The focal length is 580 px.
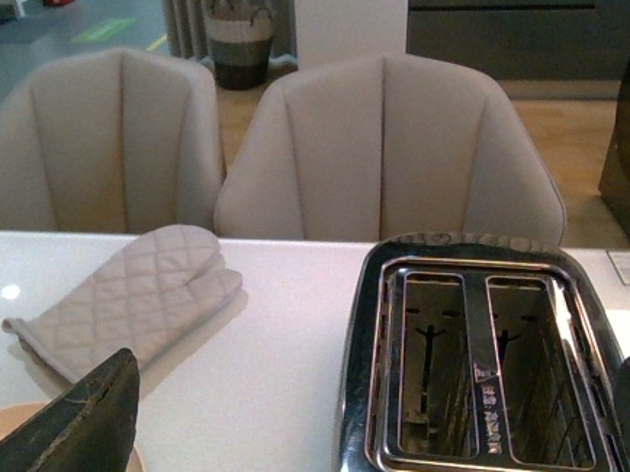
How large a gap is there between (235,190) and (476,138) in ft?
1.217

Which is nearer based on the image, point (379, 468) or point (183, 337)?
point (379, 468)

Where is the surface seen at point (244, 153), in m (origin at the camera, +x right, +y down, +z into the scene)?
(-0.103, -0.122, 0.858)

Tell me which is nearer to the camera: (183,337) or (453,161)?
(183,337)

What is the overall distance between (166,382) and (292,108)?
46.2 cm

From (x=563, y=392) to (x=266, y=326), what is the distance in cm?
36.5

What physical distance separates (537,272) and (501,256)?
1.03 inches

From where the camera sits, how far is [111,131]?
98.3cm

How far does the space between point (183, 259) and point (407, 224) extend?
1.247ft

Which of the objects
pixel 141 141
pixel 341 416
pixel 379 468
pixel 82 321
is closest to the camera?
pixel 379 468

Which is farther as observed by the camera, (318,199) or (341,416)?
(318,199)

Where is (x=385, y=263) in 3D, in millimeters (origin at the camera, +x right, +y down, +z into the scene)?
(48, 19, 397)

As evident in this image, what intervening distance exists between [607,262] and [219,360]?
0.489 m

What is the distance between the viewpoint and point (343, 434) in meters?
0.278

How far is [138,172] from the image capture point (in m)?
0.988

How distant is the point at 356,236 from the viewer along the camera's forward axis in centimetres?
92.5

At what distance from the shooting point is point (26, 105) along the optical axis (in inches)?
37.98

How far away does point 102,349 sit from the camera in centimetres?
56.1

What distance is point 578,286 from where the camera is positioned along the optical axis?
367 mm

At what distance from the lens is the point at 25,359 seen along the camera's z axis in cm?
59.7

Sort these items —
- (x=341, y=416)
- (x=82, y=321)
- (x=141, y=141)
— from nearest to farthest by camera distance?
1. (x=341, y=416)
2. (x=82, y=321)
3. (x=141, y=141)

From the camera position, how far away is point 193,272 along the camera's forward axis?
0.676 m

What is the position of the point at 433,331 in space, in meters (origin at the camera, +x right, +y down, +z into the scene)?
(0.083, 0.067, 0.402)
